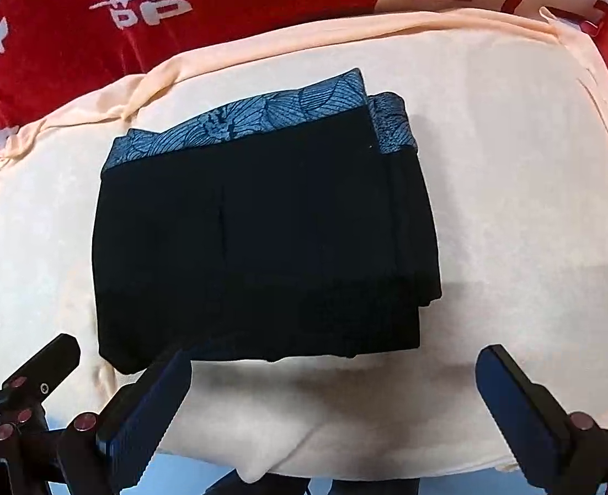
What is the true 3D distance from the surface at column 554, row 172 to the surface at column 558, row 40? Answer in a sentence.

The vector from the surface at column 554, row 172 to the surface at column 558, row 40 has a length of 0.207 meters.

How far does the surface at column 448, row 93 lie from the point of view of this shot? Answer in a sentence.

In this image, the depth of the surface at column 448, row 93 is roughly 0.286 meters.

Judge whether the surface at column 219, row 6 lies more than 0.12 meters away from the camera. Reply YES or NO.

YES

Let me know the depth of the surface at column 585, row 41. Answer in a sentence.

From where the picture was taken, the surface at column 585, row 41 is about 0.256 meters away.

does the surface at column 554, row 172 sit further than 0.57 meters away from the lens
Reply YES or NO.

NO

